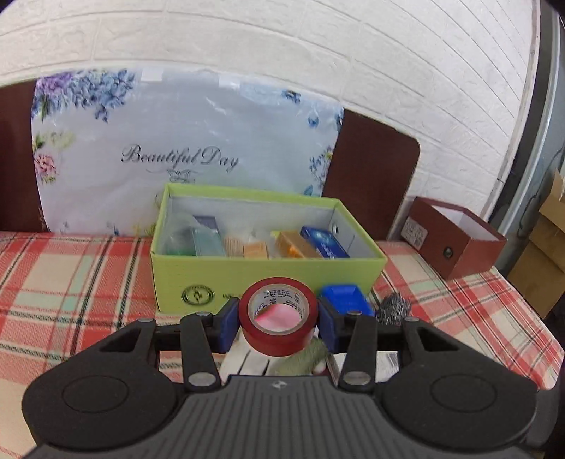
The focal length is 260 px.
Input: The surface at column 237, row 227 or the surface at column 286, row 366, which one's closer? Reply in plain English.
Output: Measured from the camera, the closer of the surface at column 286, row 366 and the surface at column 237, row 227 is the surface at column 286, row 366.
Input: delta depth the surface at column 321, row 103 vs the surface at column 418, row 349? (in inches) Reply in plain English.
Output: The surface at column 321, row 103 is more remote from the camera than the surface at column 418, row 349 by 11.6 inches.
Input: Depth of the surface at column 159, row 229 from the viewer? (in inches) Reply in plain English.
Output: Looking through the camera, the surface at column 159, row 229 is about 10.0 inches away.
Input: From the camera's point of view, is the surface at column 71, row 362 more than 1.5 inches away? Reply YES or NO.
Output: YES
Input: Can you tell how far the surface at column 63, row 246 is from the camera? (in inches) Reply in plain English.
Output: The range from the camera to the surface at column 63, row 246 is 11.9 inches.
